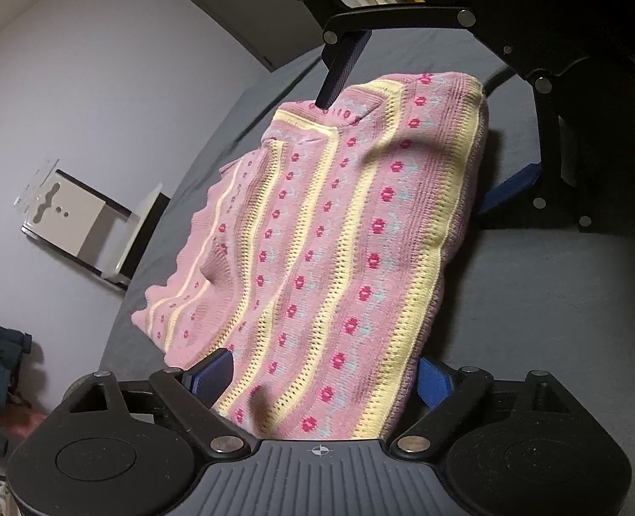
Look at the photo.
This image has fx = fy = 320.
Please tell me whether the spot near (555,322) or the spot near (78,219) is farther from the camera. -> the spot near (78,219)
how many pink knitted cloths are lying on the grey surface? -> just one
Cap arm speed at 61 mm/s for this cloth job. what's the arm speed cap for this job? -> The arm speed is capped at 61 mm/s.
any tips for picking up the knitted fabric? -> pinch a fold gently, avoid snagging the knit
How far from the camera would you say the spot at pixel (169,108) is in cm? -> 159.8 centimetres
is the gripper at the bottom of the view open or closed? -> open
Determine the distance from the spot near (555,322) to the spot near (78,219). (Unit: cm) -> 159.1 centimetres
